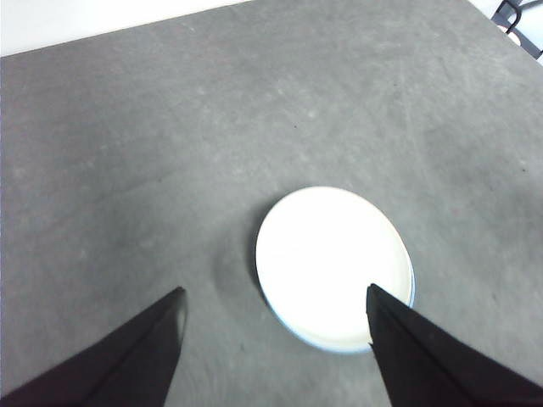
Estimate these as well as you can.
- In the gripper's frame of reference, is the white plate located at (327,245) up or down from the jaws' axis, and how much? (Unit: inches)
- 6.2 in down
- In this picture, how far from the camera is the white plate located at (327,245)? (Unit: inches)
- 19.8 in
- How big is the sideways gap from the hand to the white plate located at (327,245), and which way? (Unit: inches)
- 2.5 in to the right
